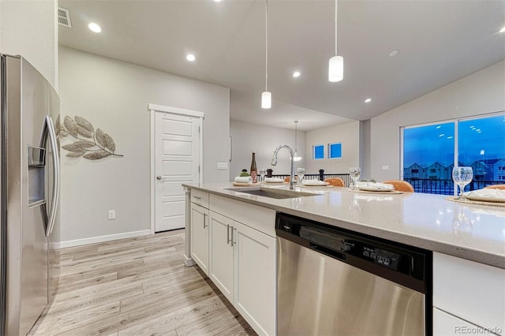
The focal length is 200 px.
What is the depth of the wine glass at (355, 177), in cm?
173.7
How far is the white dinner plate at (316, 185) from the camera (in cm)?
196.4
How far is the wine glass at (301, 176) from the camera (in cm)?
195.6
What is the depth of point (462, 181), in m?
1.115
